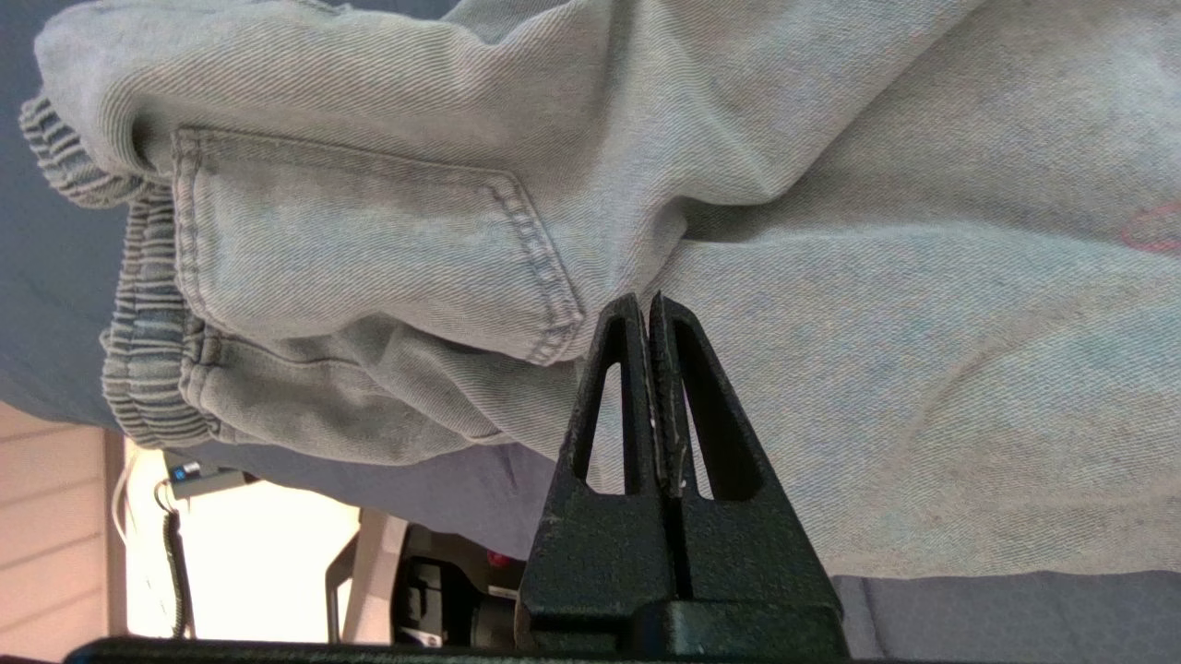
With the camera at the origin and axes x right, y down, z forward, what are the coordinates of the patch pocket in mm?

-100, -37, 226

